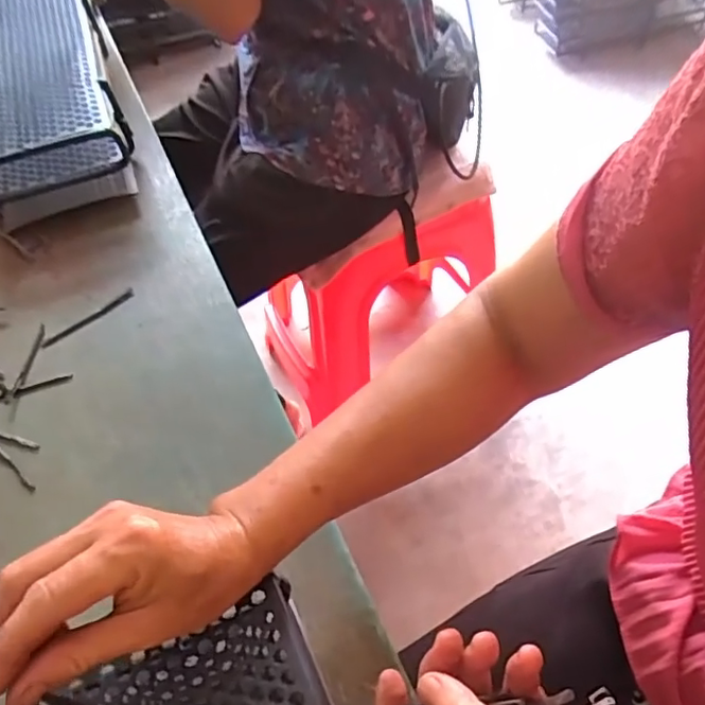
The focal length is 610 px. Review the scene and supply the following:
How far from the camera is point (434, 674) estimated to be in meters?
0.261

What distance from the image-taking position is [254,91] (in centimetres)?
81.3

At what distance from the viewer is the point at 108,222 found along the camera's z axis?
0.693 meters

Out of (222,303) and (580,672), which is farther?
(222,303)

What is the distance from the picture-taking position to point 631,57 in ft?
7.404

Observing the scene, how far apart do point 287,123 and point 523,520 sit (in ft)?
2.432

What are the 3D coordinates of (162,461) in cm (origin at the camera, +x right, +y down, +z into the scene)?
(-15.2, 9.1, 48.7)

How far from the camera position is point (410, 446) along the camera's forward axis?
356 millimetres

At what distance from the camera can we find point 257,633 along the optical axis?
0.307 metres

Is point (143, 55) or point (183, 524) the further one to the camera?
point (143, 55)

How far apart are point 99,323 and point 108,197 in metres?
0.176

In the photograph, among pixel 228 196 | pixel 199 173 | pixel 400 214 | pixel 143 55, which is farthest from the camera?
pixel 143 55

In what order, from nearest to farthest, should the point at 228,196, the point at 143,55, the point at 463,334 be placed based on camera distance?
the point at 463,334, the point at 228,196, the point at 143,55

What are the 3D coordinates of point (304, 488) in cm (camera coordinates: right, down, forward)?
(-2.5, 7.5, 32.5)

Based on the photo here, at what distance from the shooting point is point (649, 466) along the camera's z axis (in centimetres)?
112.9

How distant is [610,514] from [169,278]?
87.0 centimetres

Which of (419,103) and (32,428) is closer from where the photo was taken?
(32,428)

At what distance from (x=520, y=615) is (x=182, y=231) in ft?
1.651

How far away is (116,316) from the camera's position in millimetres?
592

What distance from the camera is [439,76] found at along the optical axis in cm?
81.3

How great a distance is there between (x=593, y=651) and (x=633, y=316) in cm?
23.6

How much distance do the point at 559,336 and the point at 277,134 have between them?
1.895 feet

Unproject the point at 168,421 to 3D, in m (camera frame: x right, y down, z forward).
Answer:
(-0.153, 0.061, 0.511)
